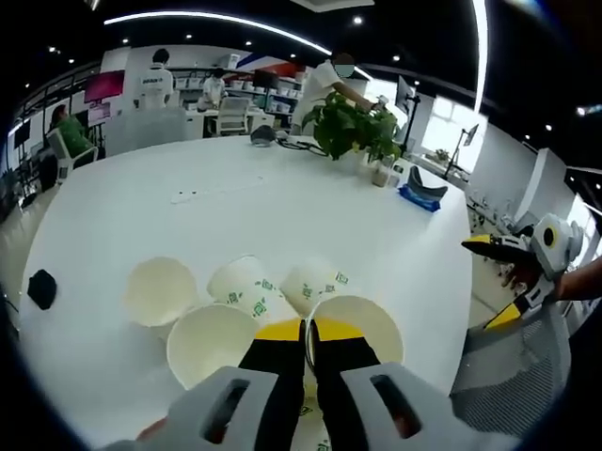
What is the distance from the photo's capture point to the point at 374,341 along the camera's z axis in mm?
116

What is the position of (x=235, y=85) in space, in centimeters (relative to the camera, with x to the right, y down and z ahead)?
(-176.9, -355.8, 390.5)

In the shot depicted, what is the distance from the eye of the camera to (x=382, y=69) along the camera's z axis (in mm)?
3733

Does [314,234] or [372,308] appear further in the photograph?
[314,234]

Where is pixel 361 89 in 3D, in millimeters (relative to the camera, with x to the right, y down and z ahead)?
(1699, -4119, 4860)

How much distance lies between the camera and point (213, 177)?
0.516m

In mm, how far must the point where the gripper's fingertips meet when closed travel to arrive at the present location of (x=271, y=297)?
61

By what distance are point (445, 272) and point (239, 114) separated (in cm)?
303.7

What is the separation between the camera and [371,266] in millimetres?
337

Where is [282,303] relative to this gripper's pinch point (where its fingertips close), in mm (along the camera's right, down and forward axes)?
(-19, 24, 54)

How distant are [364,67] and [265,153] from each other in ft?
17.796

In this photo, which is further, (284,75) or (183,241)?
(284,75)

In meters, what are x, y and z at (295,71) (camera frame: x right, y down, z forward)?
(-0.294, -4.636, 4.708)

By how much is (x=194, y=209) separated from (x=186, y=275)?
0.884 ft

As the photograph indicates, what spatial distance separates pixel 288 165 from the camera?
2.311 ft

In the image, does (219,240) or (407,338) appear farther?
(219,240)

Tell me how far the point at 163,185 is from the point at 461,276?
78.3cm

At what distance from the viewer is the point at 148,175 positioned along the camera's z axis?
46.0 cm

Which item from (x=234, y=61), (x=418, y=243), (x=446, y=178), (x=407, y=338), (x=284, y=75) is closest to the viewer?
(x=407, y=338)

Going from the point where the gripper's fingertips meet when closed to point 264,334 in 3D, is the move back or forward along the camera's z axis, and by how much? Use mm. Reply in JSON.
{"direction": "back", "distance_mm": 37}

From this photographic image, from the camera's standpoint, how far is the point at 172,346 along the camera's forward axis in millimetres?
92

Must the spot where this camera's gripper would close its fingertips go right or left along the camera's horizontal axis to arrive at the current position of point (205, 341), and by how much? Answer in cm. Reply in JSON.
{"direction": "left", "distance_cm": 6.9}

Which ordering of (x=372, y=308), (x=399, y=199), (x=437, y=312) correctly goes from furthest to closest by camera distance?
1. (x=399, y=199)
2. (x=437, y=312)
3. (x=372, y=308)

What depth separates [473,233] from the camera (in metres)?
2.637

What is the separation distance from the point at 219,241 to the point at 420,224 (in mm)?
545

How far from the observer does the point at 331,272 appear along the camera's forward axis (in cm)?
21.8

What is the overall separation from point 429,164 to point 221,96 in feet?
13.621
